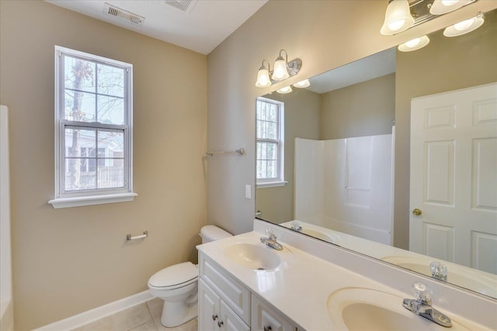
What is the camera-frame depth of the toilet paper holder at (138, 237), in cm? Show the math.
Edge pixels: (125, 238), (148, 234)
True size across the view ≈ 22.1 cm
Size in the image = √((148 − 125)² + (238 − 234)²) = 23 px
Focal length ≈ 210 px
Depth = focal length × true size / size in the image = 210 × 22.1 / 23 = 201.8 cm
